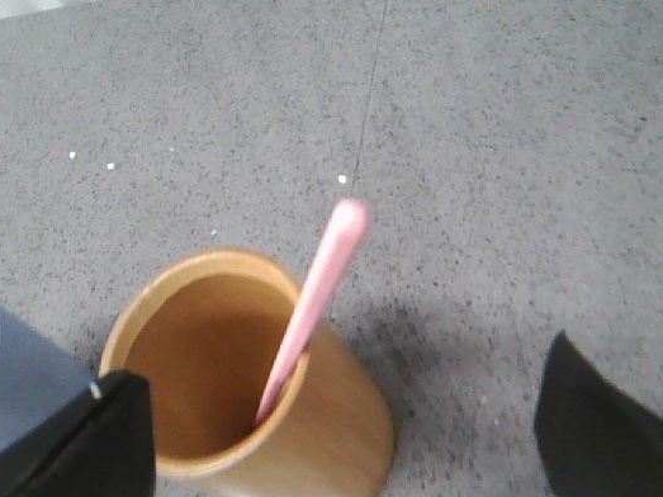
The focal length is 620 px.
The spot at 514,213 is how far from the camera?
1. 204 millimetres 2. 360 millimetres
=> 2
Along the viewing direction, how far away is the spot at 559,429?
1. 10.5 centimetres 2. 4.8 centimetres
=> 1
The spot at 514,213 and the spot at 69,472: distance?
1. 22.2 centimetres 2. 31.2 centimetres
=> 2
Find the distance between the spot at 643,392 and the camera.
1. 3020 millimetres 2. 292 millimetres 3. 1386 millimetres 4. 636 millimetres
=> 2
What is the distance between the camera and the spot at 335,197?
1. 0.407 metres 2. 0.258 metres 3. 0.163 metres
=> 1
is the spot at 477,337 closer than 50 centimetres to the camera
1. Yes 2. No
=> 1
